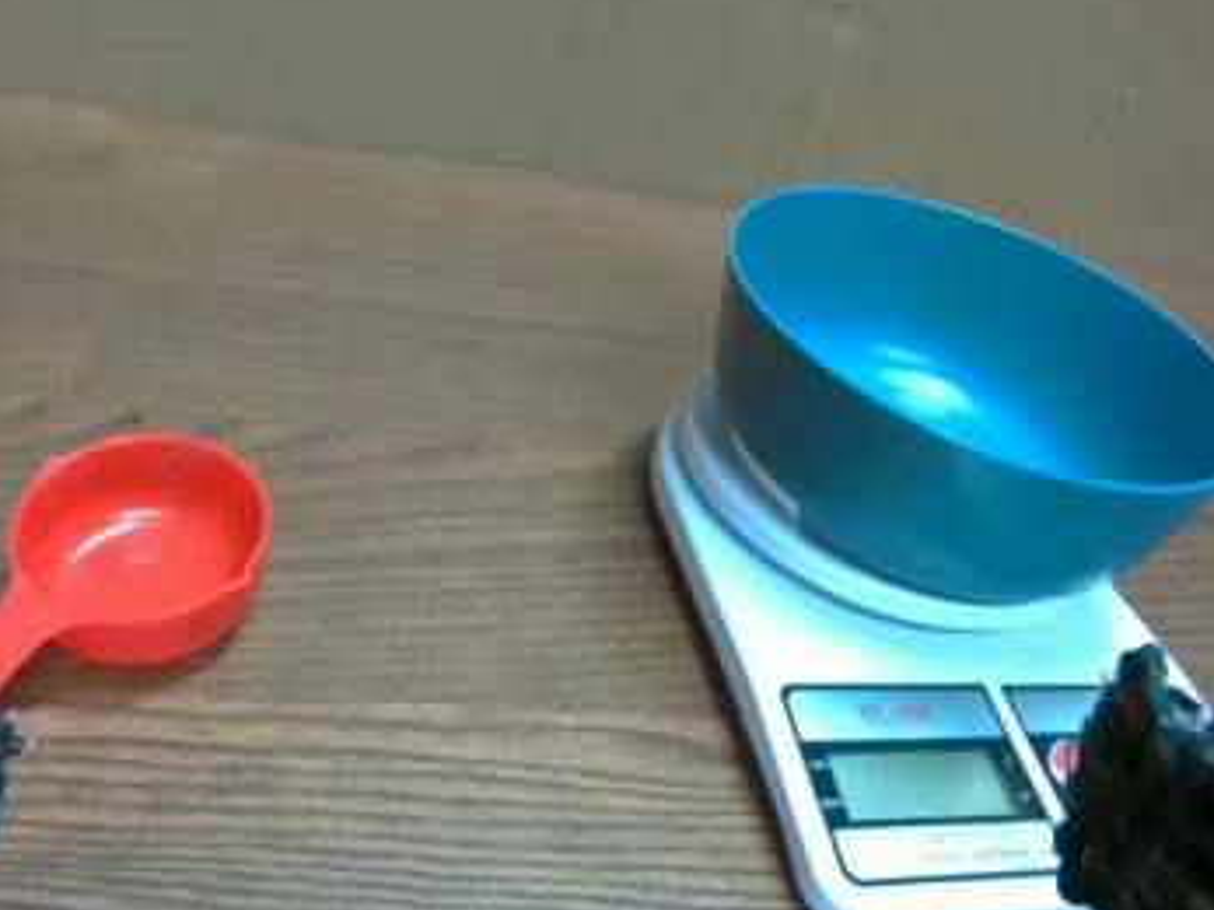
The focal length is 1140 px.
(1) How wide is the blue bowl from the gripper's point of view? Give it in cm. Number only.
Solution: 13.6
